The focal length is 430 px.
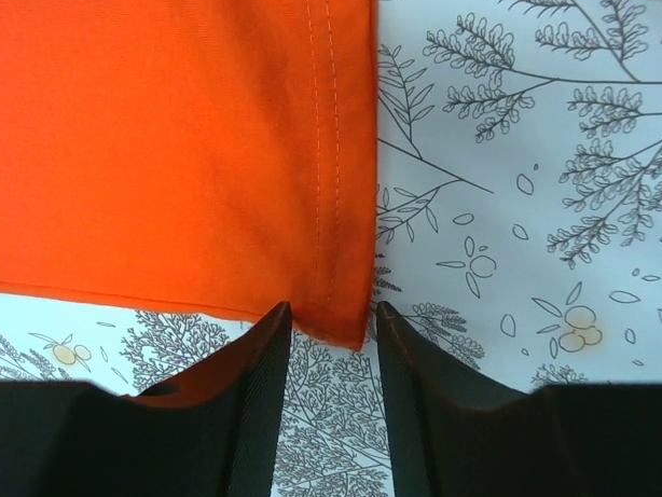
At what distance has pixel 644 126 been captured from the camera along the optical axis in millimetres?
115

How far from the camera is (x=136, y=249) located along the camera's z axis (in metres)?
0.164

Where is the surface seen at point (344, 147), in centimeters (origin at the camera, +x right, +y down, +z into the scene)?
(0.4, -3.2, 13.3)

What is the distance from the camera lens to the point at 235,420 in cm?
7.1

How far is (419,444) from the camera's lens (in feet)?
0.229

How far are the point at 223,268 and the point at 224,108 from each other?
57mm

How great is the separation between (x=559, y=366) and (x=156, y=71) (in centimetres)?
16.8

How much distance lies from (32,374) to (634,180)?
0.856ft

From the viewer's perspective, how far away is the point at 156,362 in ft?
0.607

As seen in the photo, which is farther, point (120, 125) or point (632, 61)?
point (120, 125)

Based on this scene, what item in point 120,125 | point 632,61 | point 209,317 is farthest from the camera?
point 209,317

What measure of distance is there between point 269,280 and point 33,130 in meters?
0.100

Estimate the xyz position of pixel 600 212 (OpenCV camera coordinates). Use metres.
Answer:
(0.081, -0.011, 0.125)

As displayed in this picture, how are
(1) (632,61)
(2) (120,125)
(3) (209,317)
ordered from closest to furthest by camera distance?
(1) (632,61)
(2) (120,125)
(3) (209,317)

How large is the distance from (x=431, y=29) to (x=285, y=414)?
154mm

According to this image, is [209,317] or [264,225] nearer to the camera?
[264,225]

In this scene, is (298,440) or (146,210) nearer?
(146,210)

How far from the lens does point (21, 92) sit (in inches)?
5.82

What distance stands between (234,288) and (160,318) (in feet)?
0.133

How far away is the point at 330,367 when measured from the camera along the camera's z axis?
167mm

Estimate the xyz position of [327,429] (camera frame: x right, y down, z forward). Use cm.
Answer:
(-0.2, 7.7, 17.9)

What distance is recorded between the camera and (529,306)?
0.461 feet

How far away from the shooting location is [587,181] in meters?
0.123
